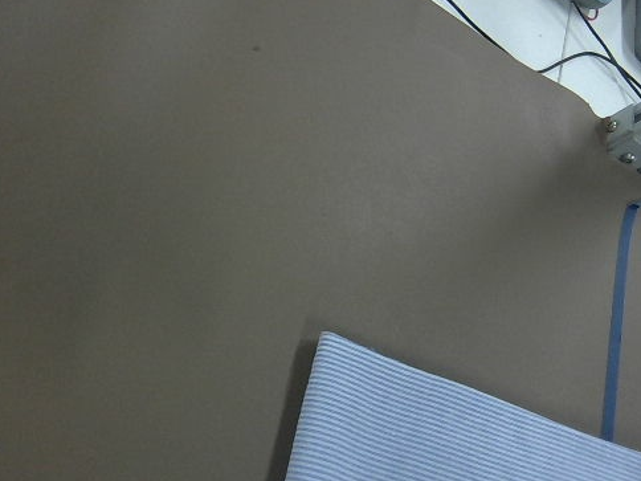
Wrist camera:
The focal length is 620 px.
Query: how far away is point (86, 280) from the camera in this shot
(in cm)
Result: ~25.6 centimetres
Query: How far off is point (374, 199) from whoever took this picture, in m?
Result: ~0.336 metres
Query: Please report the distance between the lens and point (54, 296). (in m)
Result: ~0.248 metres
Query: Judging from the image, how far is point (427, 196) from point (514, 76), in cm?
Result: ~13.6 centimetres
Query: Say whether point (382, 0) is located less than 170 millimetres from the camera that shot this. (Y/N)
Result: N
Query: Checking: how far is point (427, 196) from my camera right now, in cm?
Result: ~35.4 centimetres
